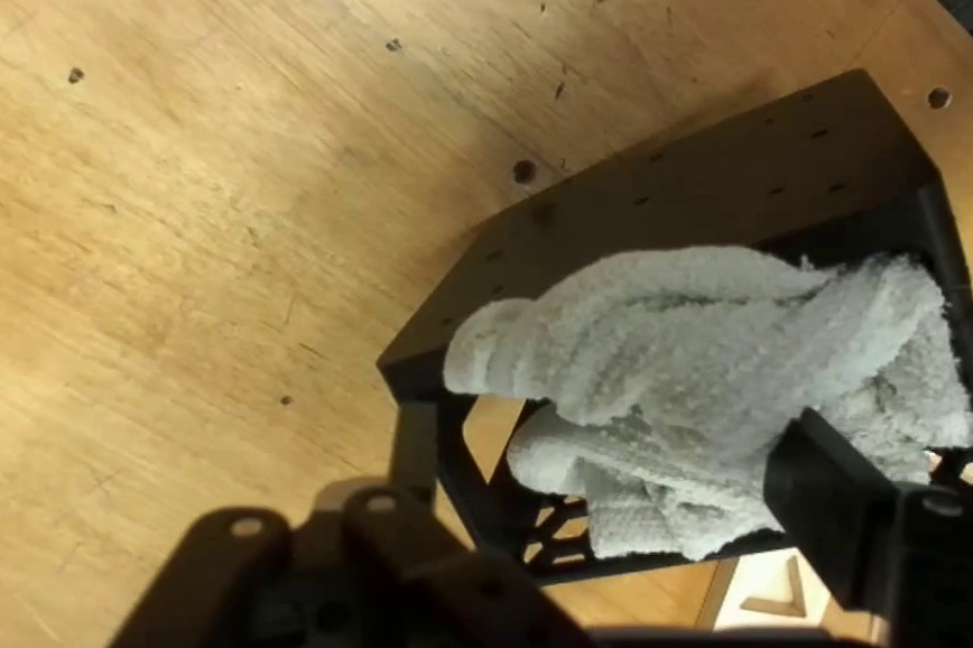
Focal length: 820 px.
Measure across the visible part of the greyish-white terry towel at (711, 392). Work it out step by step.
Real span ≈ 6.1 cm
Opposite edges: (663, 251), (758, 527)
Span in pixels = sqrt((758 - 663)^2 + (527 - 251)^2) = 292 px
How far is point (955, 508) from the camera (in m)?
0.120
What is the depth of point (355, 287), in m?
0.331
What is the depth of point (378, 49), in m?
0.305
